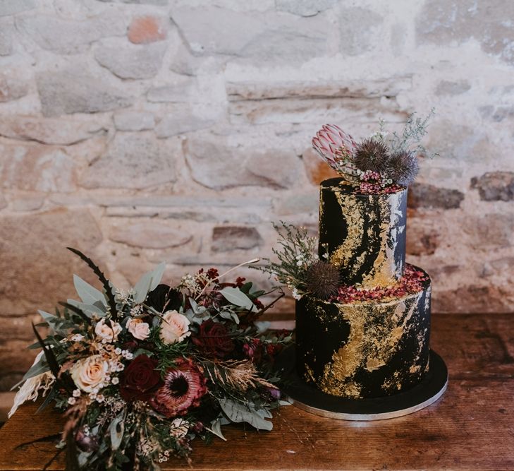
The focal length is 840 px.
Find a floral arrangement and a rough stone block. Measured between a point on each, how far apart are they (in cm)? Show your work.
Floral arrangement: pixel (374, 154), depth ≈ 132.6 cm
Rough stone block: pixel (318, 88), depth ≈ 166.0 cm
Difference across the image ≈ 17.6 cm
Depth difference = 166.0 - 132.6 = 33.4 cm
Distance = √(difference across the image² + depth difference²) = √(17.6² + 33.4²) = 37.8 cm
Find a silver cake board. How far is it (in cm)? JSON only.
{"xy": [363, 405], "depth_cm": 133.9}
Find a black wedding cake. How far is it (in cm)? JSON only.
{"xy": [361, 286], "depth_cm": 135.0}
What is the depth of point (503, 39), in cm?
163.2
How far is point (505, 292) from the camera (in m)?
1.759
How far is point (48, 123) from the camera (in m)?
1.695
